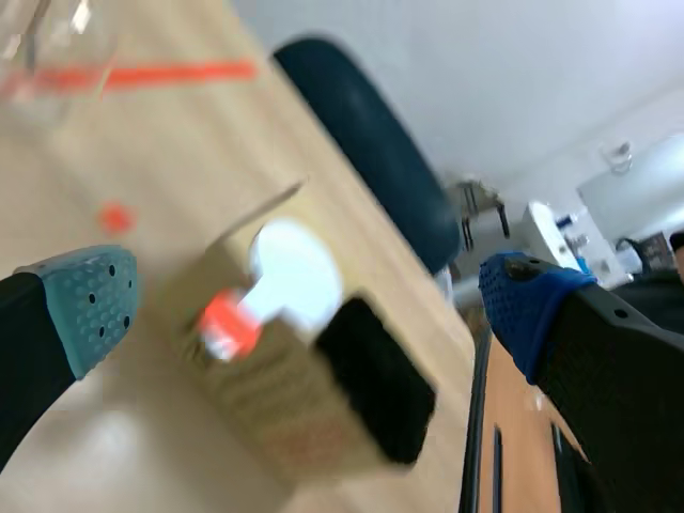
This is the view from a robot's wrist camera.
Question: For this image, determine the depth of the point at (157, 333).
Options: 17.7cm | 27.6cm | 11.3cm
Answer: 27.6cm

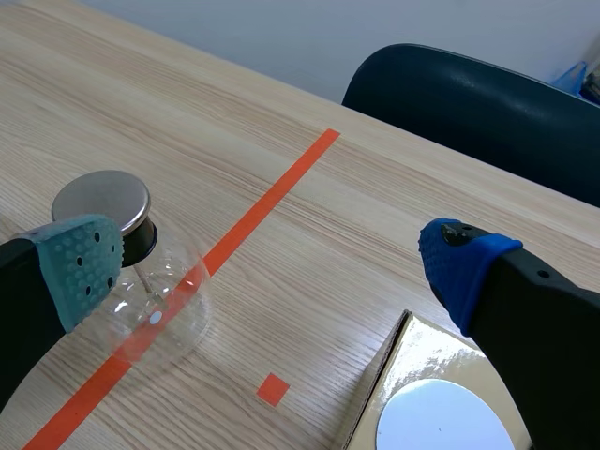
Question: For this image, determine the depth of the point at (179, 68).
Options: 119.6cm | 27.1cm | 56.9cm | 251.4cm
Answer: 56.9cm

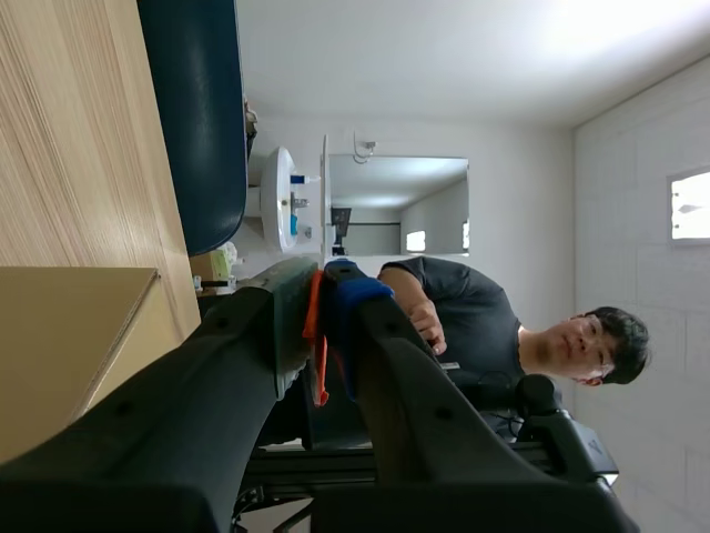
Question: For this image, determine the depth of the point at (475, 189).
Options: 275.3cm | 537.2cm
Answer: 275.3cm

